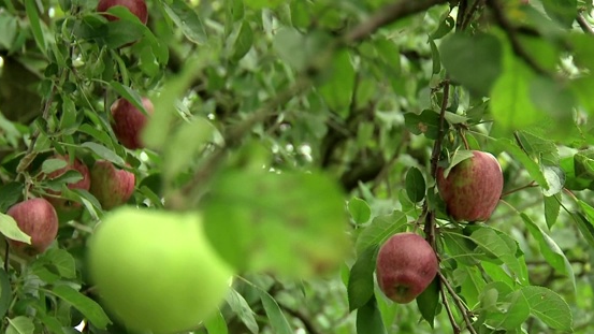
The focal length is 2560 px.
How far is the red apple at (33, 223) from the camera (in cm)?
253.2
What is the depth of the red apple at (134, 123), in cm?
264.0
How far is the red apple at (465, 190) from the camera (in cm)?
245.7
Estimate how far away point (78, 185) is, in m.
2.624
